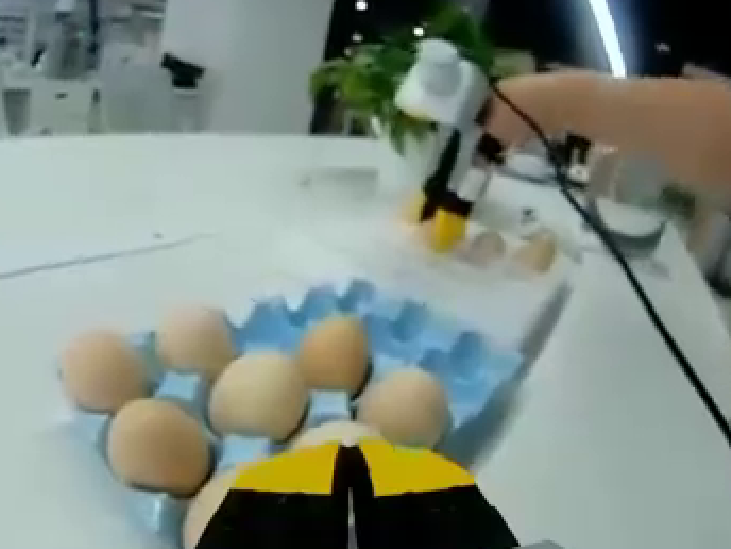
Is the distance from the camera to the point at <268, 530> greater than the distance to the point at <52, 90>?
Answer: no
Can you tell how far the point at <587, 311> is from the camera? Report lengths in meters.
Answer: 0.473 metres
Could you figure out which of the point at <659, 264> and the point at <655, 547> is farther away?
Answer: the point at <659, 264>
